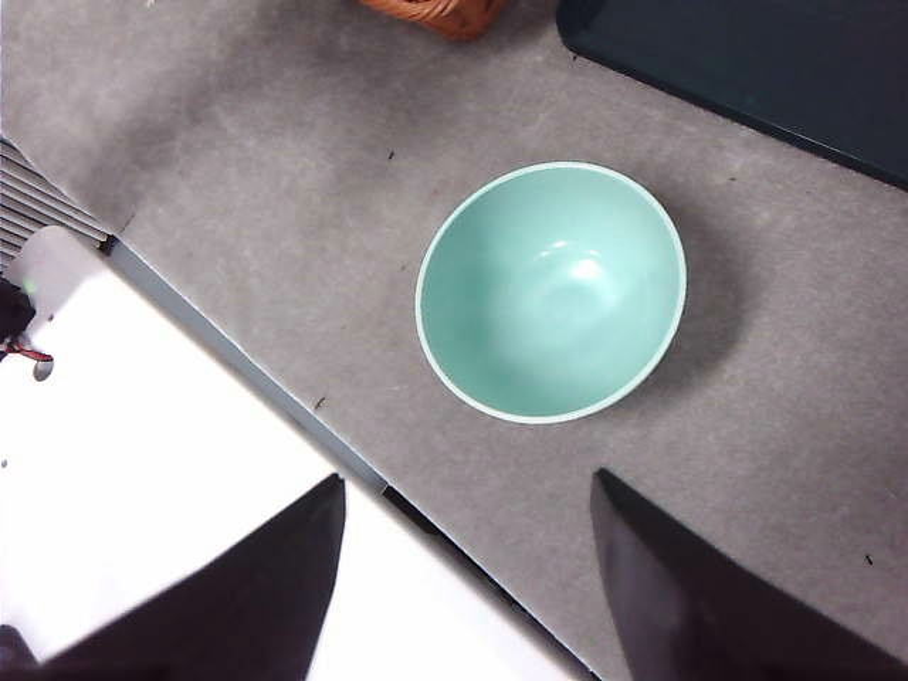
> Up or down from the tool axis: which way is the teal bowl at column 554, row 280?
Down
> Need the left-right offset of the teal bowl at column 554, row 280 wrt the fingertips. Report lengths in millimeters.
Right by 46 mm
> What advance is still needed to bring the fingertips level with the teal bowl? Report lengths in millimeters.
218 mm
